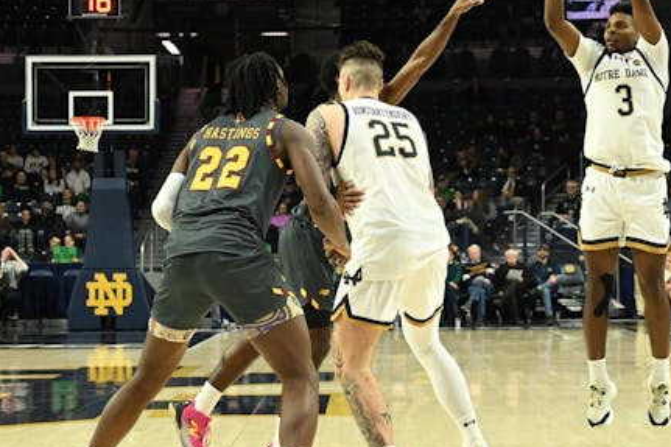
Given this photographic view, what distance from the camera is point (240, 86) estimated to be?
6.28 m

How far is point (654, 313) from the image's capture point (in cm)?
835

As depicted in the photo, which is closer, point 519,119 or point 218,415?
point 218,415

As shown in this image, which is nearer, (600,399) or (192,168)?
(192,168)

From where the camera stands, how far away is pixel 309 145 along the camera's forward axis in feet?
20.1

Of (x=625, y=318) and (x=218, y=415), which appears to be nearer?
(x=218, y=415)

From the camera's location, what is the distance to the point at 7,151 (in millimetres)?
30423

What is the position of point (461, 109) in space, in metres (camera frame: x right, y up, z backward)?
(2.75, 2.48, -33.11)

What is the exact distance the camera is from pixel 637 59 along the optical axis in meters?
8.26

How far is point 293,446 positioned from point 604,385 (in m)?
2.99

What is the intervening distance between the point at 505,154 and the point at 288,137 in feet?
80.8

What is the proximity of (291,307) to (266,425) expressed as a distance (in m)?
4.05

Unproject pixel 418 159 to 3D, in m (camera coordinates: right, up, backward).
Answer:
(0.38, 0.29, -6.94)

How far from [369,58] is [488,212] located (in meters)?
20.9

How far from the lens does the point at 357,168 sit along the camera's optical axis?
6.84 meters

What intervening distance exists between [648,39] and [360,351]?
2558 millimetres

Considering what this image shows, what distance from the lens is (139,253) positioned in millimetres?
25774

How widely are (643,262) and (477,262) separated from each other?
15.2 m

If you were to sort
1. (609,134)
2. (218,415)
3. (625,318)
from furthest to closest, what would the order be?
(625,318)
(218,415)
(609,134)

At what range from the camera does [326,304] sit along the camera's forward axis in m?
7.88

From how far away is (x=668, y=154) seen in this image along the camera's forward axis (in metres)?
29.7

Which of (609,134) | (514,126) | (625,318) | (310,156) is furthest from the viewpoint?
(514,126)

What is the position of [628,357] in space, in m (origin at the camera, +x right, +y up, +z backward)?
(3.06, -1.40, -15.89)
